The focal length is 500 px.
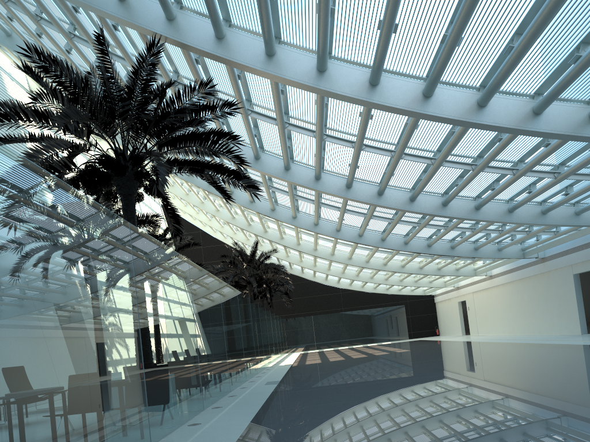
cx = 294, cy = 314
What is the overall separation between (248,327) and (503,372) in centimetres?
845

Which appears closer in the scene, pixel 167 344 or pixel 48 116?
pixel 167 344

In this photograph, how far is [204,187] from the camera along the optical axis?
69.7ft

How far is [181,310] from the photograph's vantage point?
25.9 ft

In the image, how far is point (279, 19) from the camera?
8415mm

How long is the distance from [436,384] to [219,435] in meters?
4.47

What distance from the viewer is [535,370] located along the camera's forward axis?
932 centimetres

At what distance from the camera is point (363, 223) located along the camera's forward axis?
1878 centimetres

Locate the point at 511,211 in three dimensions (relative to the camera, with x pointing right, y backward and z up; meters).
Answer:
(6.30, -14.59, 2.99)

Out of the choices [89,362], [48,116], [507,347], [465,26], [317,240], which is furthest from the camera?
[317,240]

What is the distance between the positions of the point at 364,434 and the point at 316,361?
16.6 metres

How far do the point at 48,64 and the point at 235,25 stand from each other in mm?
3268

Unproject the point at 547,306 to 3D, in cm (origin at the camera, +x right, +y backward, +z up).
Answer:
(1055, -2102, 33)

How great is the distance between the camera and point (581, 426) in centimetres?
460

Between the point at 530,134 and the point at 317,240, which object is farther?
the point at 317,240

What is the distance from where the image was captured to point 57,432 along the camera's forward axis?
3.81 metres

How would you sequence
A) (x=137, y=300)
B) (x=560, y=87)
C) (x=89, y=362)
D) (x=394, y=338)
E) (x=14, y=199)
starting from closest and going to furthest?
(x=14, y=199) → (x=89, y=362) → (x=137, y=300) → (x=560, y=87) → (x=394, y=338)

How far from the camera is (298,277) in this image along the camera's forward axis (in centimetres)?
3977

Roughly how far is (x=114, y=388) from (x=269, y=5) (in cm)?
622

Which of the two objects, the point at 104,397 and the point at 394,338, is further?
the point at 394,338

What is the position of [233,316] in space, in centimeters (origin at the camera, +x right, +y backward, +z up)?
(-162, -1317, -5)

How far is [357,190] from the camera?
48.8ft

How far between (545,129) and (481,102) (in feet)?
4.00
